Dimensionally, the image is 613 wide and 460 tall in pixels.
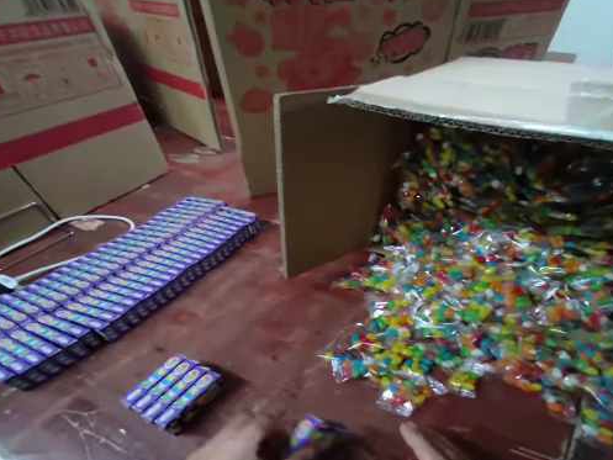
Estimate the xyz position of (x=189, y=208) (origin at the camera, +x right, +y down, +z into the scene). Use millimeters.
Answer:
(-215, -46, 752)

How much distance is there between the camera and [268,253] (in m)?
0.682

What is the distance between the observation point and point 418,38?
0.760 meters

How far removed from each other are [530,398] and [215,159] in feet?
3.111

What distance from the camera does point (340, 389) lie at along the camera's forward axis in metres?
0.436

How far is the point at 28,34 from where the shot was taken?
0.669 metres

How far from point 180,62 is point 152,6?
0.148 meters

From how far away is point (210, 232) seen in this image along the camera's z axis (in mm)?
685

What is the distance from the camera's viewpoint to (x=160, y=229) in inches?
27.43

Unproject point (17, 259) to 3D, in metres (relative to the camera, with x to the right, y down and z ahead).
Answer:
(-0.502, 0.075, 0.713)

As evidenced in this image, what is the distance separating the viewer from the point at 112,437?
0.406m

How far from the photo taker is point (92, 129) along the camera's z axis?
2.612ft

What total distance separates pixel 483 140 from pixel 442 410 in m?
0.477

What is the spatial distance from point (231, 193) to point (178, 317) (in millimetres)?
430

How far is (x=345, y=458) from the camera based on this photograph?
0.333 meters

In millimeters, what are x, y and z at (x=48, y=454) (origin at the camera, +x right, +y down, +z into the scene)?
(-276, 321, 395)
